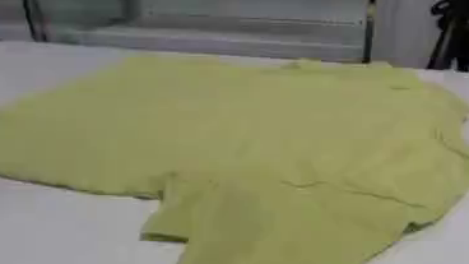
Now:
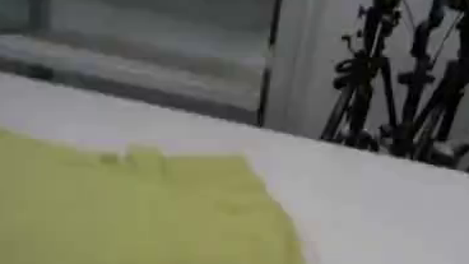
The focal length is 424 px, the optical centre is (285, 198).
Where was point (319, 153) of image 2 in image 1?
[458, 81]
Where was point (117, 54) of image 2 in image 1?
[210, 29]
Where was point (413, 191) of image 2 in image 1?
out of view
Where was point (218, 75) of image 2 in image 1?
[311, 35]
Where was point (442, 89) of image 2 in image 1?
out of view
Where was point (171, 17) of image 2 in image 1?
out of view
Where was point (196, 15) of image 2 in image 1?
out of view
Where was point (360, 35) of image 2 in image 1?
out of view
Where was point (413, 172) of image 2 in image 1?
out of view
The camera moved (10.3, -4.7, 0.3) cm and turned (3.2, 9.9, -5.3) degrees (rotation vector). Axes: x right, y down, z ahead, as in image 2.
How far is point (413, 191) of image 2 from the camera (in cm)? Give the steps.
Match in image 1: out of view, so can't triangulate
Estimated depth ~ 58.8 cm
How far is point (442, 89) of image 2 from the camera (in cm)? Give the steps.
Match in image 1: out of view, so can't triangulate
Estimated depth ~ 119.9 cm
